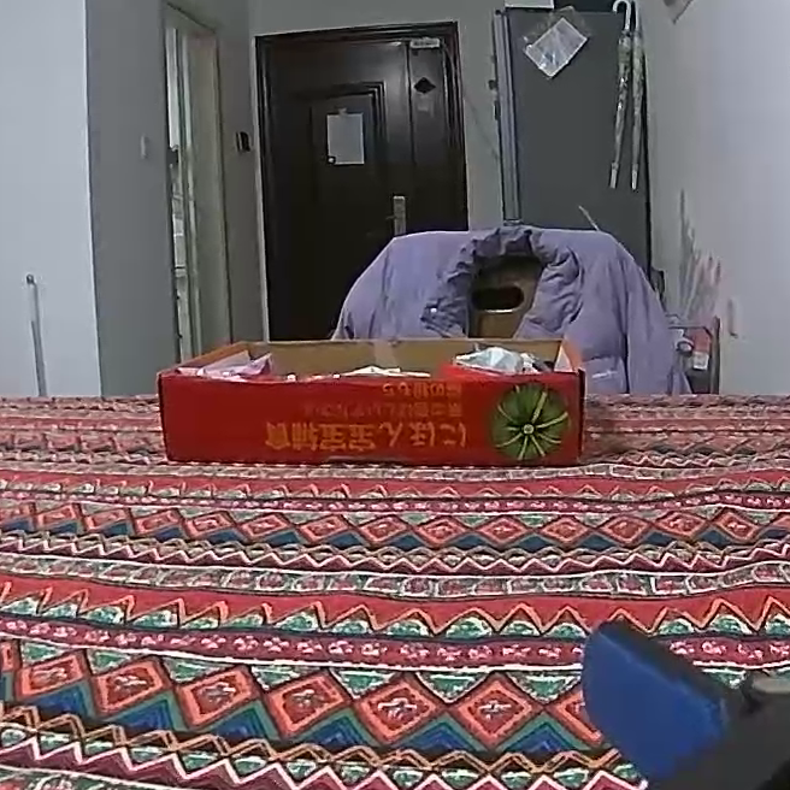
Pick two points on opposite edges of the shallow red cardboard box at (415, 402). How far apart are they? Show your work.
Actual span ≈ 32.2 cm
Edges: (160, 399), (582, 404)
Span in the image = √((582 - 160)² + (404 - 399)²) = 422 px
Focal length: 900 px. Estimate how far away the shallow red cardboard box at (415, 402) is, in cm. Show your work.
Distance = focal length × actual span / span in the image = 900 × 32.2 / 422 = 68.7 cm
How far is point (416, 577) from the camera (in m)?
0.450
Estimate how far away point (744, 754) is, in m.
0.070
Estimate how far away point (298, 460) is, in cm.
68.7
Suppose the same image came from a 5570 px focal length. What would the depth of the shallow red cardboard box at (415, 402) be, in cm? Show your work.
Distance = focal length × actual span / span in the image = 5570 × 32.2 / 422 = 425.0 cm
